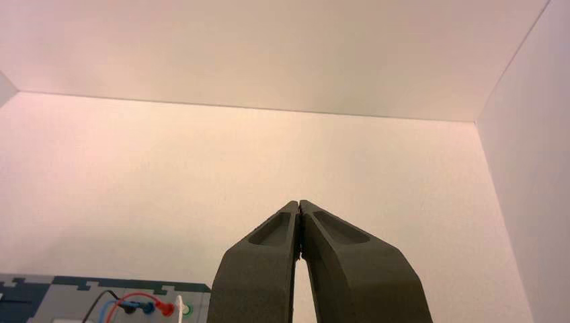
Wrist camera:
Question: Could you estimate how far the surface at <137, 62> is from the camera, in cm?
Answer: 62.4 cm

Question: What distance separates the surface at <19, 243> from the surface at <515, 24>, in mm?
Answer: 904 mm

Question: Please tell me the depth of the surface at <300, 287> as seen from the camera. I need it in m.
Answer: 0.422 m

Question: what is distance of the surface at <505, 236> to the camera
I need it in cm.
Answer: 46.1 cm

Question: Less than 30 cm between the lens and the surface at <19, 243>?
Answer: No

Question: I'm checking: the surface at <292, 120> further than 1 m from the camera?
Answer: No

